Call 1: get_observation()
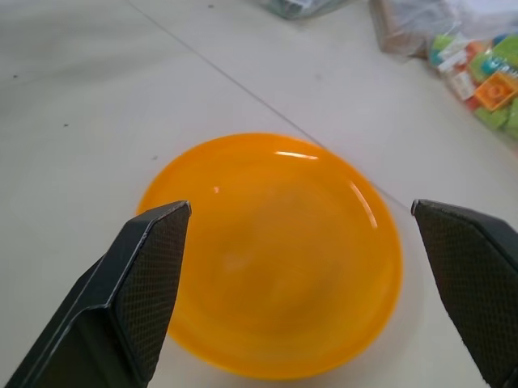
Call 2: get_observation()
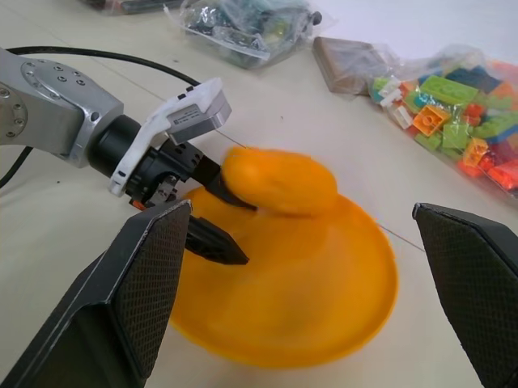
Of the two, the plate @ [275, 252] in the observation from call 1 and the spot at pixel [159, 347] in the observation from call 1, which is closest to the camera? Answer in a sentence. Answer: The plate @ [275, 252] in the observation from call 1 and the spot at pixel [159, 347] in the observation from call 1 differ in depth, and the closer of them is the spot at pixel [159, 347] in the observation from call 1.
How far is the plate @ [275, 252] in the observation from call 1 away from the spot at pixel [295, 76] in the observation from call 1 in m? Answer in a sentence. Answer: Taking depth into account, the plate @ [275, 252] in the observation from call 1 and the spot at pixel [295, 76] in the observation from call 1 are 0.254 m apart.
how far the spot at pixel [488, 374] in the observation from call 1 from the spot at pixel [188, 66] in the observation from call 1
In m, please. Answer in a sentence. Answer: A straight line from the spot at pixel [488, 374] in the observation from call 1 to the spot at pixel [188, 66] in the observation from call 1 would be 0.394 m long.
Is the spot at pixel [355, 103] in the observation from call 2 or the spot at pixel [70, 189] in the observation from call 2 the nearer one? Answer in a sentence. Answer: Measured from the camera, the closer of the spot at pixel [355, 103] in the observation from call 2 and the spot at pixel [70, 189] in the observation from call 2 is the spot at pixel [70, 189] in the observation from call 2.
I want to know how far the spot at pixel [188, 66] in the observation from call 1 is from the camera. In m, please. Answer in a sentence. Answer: In camera coordinates, the spot at pixel [188, 66] in the observation from call 1 has a depth of 0.386 m.
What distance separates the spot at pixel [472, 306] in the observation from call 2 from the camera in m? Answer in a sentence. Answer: The range from the camera to the spot at pixel [472, 306] in the observation from call 2 is 0.073 m.
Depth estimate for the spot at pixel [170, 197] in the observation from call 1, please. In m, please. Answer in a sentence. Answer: The distance from the camera to the spot at pixel [170, 197] in the observation from call 1 is 0.254 m.
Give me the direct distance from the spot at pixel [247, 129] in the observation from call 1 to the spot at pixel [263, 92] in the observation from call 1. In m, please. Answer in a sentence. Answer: The segment joining the spot at pixel [247, 129] in the observation from call 1 and the spot at pixel [263, 92] in the observation from call 1 has a length of 0.071 m.
